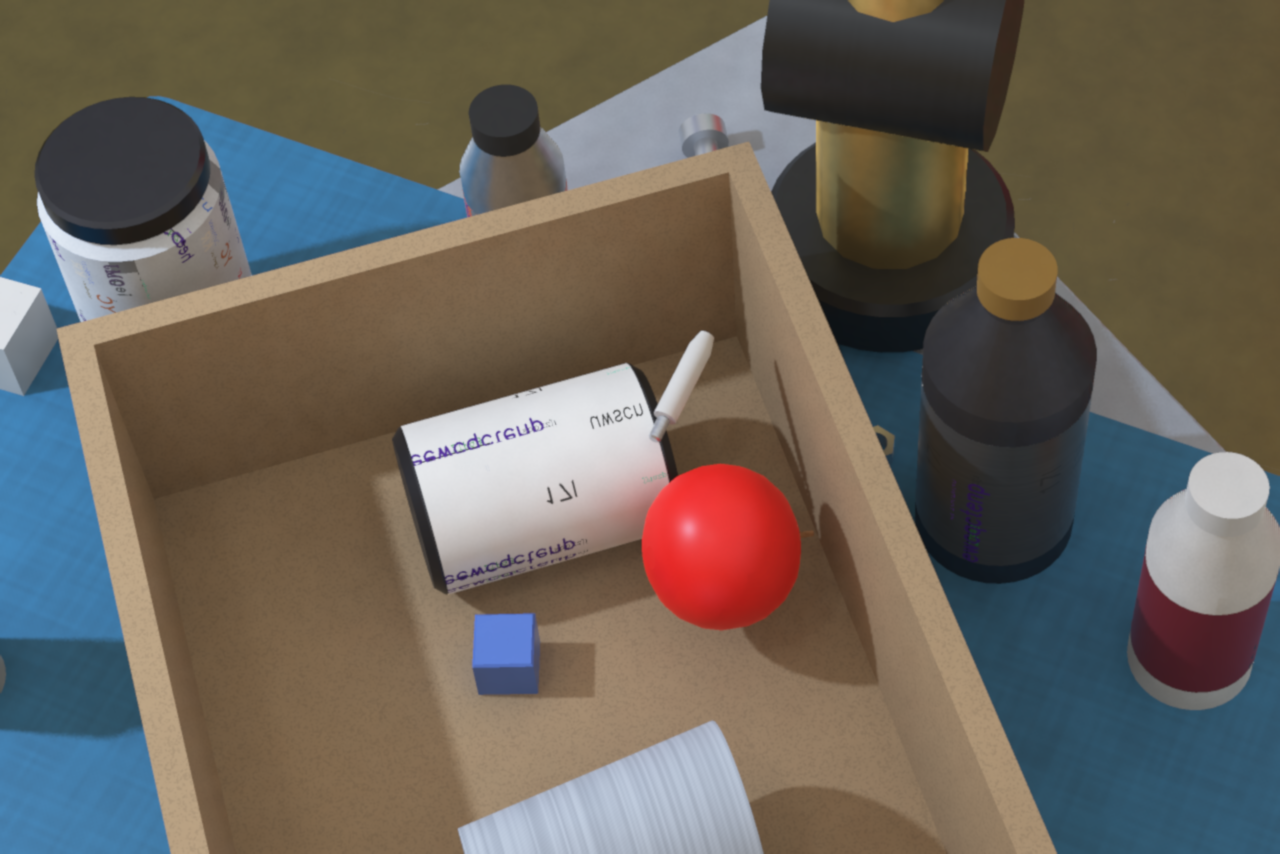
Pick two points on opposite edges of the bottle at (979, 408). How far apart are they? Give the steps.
Physical span ≈ 6.7 cm
Endpoints: (920, 405), (1088, 415)
Apparent span = √((1088 − 920)² + (415 − 405)²) = 168 px
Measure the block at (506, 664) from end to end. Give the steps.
Physical span ≈ 3.3 cm
Endpoints: (506, 614), (506, 693)
Apparent span = 693 − 614 = 79 px
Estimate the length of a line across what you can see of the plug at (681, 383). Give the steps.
Physical span ≈ 5.2 cm
Endpoints: (653, 440), (707, 333)
Apparent span = √((707 − 653)² + (440 − 333)²) = 120 px
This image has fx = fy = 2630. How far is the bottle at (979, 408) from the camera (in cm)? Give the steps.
Depth = focal length × physical span ÷ apparent span = 2630 × 6.7 ÷ 168 = 104.9 cm
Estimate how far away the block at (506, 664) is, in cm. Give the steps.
Depth = focal length × physical span ÷ apparent span = 2630 × 3.3 ÷ 79 = 109.9 cm
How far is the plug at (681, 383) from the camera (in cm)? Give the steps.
Depth = focal length × physical span ÷ apparent span = 2630 × 5.2 ÷ 120 = 114.0 cm
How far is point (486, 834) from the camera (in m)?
1.000
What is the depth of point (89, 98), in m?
2.414
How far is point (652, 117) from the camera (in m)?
1.289
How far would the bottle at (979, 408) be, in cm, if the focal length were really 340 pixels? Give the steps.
Depth = focal length × physical span ÷ apparent span = 340 × 6.7 ÷ 168 = 13.6 cm
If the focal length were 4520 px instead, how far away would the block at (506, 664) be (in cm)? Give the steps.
Depth = focal length × physical span ÷ apparent span = 4520 × 3.3 ÷ 79 = 188.8 cm
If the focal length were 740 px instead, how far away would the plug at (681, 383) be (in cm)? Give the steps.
Depth = focal length × physical span ÷ apparent span = 740 × 5.2 ÷ 120 = 32.1 cm
